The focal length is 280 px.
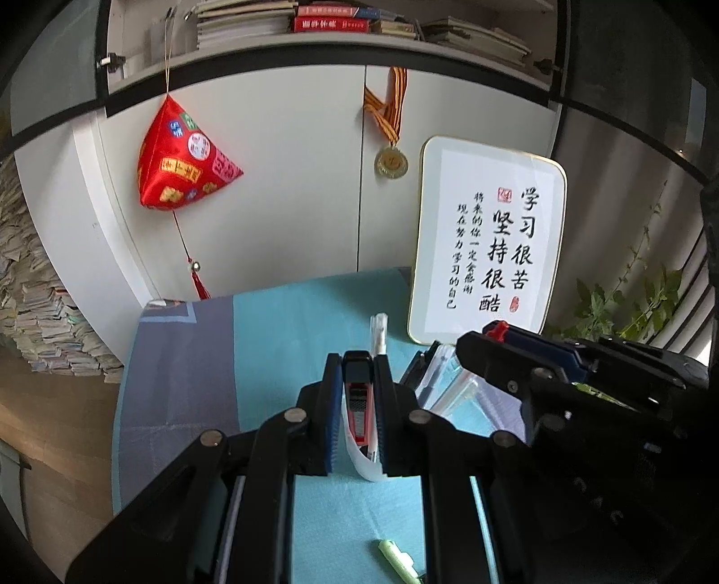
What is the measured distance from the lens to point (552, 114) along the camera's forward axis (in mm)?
466

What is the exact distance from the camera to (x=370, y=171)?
504 millimetres

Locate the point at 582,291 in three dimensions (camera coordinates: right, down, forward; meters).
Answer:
(0.489, -0.004, 0.464)

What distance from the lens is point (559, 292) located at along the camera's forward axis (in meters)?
0.677

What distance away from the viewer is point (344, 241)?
0.600 metres

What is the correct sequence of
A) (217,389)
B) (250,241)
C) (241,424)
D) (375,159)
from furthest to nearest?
1. (250,241)
2. (375,159)
3. (217,389)
4. (241,424)

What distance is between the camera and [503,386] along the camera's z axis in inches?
3.68

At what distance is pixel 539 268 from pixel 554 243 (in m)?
0.039

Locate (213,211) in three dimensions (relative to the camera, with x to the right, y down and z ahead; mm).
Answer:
(-287, -159, 464)

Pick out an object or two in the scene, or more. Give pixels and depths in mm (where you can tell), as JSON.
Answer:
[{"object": "red pouch", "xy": [184, 162], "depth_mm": 299}, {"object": "white pen", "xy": [379, 333], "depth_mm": 174}, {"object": "clear pencil case", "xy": [454, 387]}, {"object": "framed calligraphy board", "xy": [490, 243], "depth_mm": 279}, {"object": "green highlighter", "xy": [398, 562]}, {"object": "medal", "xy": [392, 162], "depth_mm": 493}]

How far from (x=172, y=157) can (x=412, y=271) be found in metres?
0.357

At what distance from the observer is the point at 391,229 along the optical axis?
24.09 inches

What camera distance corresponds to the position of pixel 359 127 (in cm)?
43.8

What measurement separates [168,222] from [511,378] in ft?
1.957

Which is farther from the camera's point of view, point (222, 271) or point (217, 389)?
point (222, 271)

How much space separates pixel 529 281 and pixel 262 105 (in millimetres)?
483

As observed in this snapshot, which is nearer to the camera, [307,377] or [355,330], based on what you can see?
[307,377]

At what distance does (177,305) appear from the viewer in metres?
0.343
